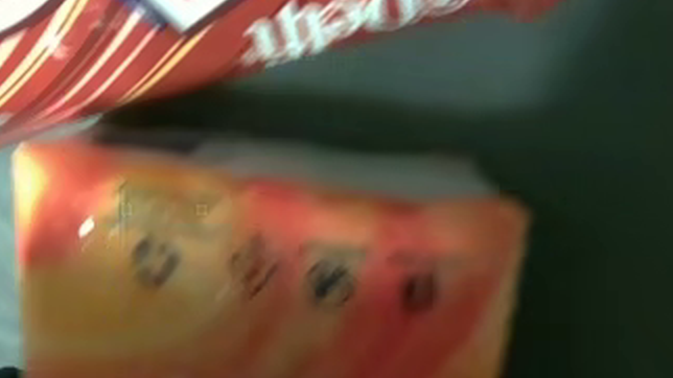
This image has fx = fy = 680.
- Let me know the depth of point (x=498, y=251). Report lengths in inches.
- approximately 2.7 inches
- I'm wondering how far point (x=410, y=253) is from point (x=120, y=374). Report lengths in inches.
- approximately 1.3 inches
- Measure the straight-line distance from point (x=235, y=276) to point (x=615, y=153). Report lengths in inches.
- approximately 2.1 inches
- Which has the lower depth value, point (x=235, y=276) or point (x=615, y=153)?
- point (x=235, y=276)
- I want to know how far point (x=88, y=34) is from the camera. Report lengths in inches.
- approximately 2.6 inches
- Is point (x=5, y=46) nearer than 4.7 inches to the camera or not? (yes/no)
- yes
- Is point (x=410, y=253) more distant from the camera than 4 inches? (yes/no)
- no
